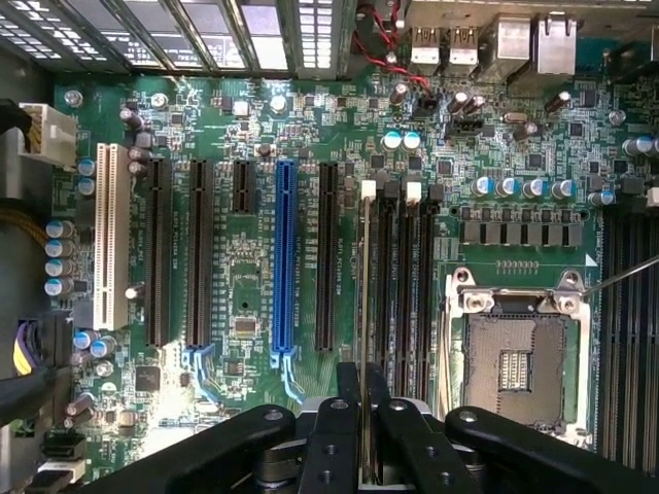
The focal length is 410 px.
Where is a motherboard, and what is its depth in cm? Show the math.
Position in the image: (273, 232)
Edges: (58, 278), (600, 270)
Size in pixels = √((600 - 58)² + (278 - 270)²) = 542 px
Real size ≈ 26.7 cm
Depth = focal length × real size / size in pixels = 410 × 26.7 / 542 = 20.2 cm
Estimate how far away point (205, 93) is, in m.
0.199
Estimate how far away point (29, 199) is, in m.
0.188
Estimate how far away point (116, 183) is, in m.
0.183
